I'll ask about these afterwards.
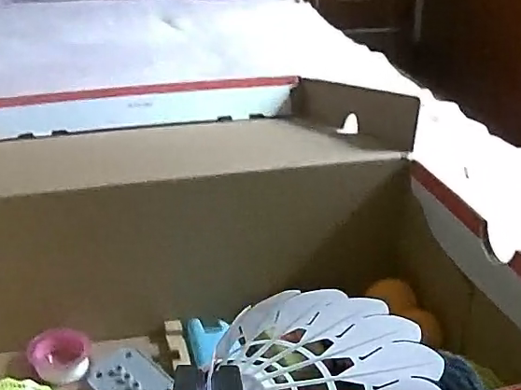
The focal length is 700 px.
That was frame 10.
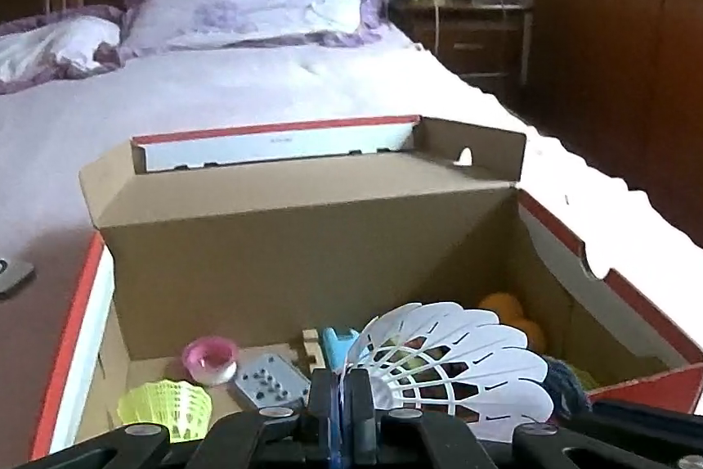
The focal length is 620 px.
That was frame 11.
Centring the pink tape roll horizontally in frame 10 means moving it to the right.
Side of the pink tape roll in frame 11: left.
